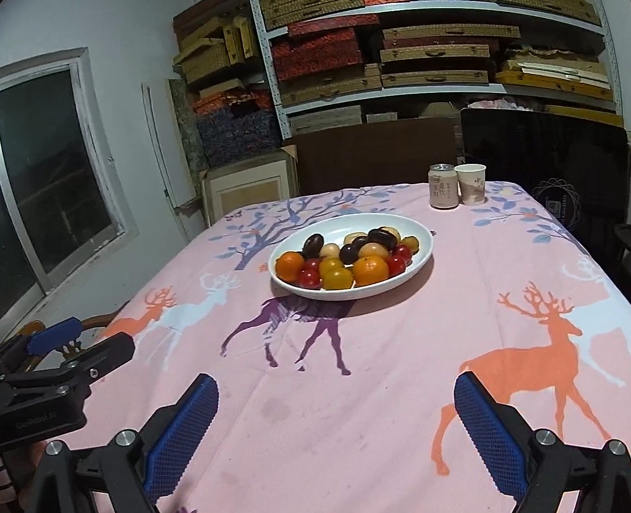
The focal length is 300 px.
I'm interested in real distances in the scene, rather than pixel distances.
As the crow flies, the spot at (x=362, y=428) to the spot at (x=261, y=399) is 11.1 cm.
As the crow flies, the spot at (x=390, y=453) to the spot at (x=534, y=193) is 144.5 cm.
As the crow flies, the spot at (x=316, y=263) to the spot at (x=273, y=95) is 138.5 cm.
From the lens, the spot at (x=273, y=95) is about 145.6 cm away.
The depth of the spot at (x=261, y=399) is 27.4 cm.
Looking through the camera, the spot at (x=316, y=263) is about 43.4 cm away.
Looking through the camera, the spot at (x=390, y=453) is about 19.1 cm away.
